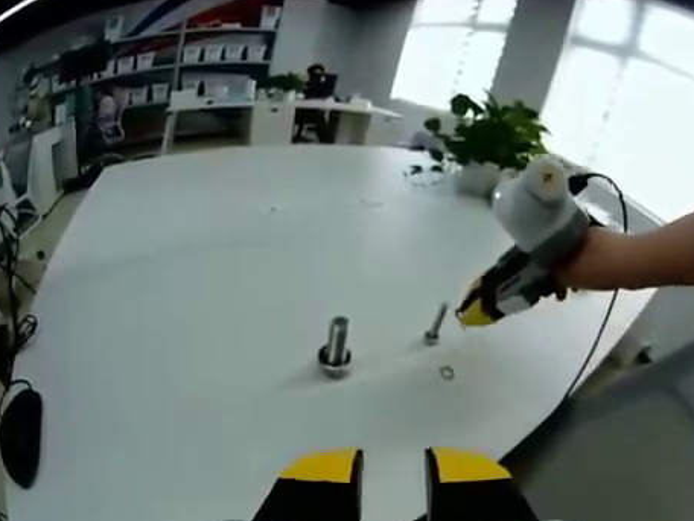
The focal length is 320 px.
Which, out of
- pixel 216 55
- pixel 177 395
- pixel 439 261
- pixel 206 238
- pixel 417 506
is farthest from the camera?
pixel 216 55

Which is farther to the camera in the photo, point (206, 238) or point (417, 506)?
point (206, 238)

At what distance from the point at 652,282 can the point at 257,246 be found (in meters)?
0.537

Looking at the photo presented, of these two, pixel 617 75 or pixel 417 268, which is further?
pixel 617 75

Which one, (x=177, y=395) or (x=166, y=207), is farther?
(x=166, y=207)

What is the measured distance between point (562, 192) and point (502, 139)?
0.799m

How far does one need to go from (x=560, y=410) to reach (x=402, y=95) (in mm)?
4280

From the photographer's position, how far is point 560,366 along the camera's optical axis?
375 millimetres

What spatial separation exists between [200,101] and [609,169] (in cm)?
341.9

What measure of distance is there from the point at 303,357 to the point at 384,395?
0.322 feet

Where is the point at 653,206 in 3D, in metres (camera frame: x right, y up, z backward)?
(2.307, 0.544, -1.625)

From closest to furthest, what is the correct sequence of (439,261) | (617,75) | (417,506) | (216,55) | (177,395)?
(417,506) < (177,395) < (439,261) < (617,75) < (216,55)

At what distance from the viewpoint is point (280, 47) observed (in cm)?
421.0

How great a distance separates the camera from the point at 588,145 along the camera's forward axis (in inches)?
78.76

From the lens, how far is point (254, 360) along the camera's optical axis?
0.331 m

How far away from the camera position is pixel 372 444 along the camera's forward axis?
0.861ft

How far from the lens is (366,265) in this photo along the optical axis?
524 mm

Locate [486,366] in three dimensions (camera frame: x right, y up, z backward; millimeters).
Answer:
(175, -131, -364)

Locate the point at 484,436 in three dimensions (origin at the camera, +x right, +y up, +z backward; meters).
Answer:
(0.140, -0.180, -0.276)

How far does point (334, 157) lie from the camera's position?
110.4 cm

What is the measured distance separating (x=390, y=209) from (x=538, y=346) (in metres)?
0.464

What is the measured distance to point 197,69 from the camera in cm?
389.3

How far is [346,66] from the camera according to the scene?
4570mm
